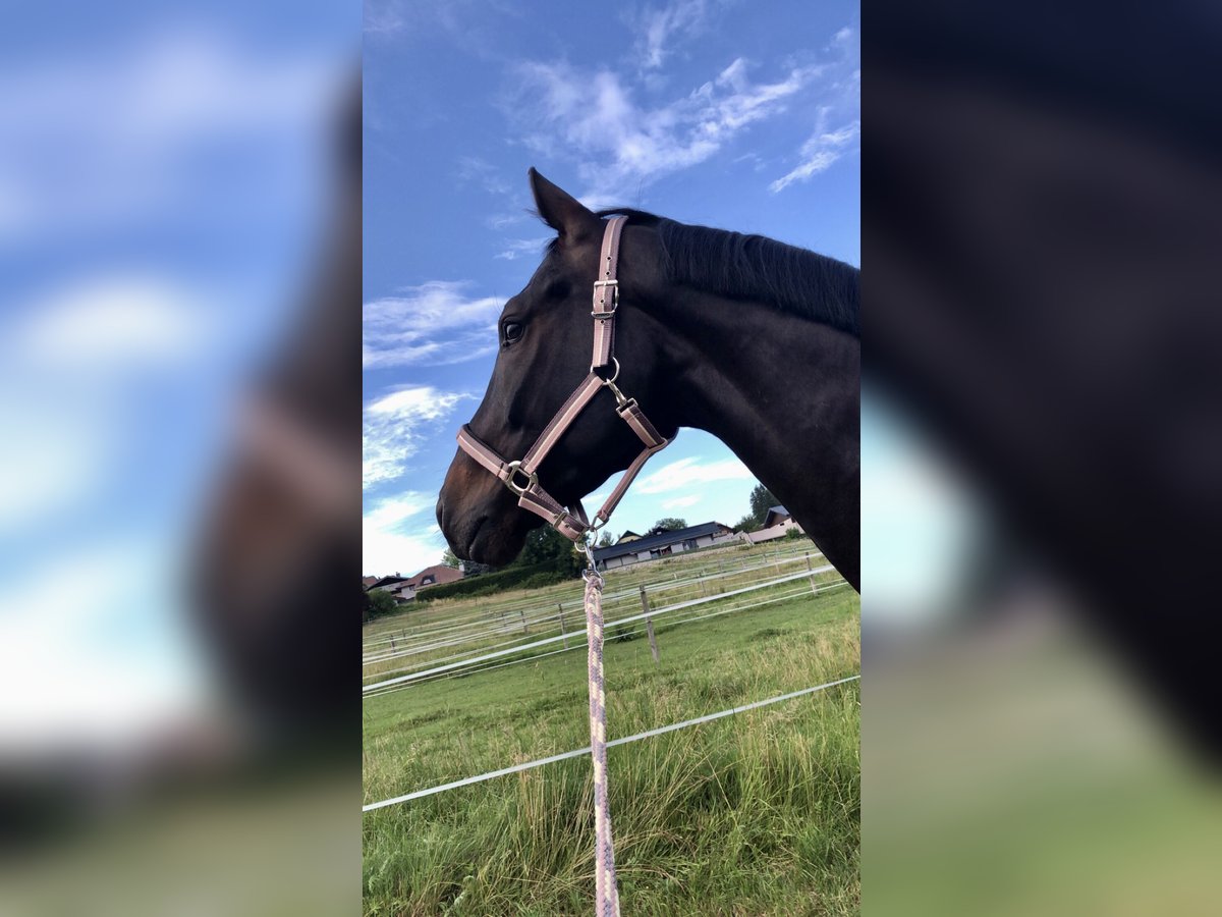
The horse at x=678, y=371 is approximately 2.1 feet in width.
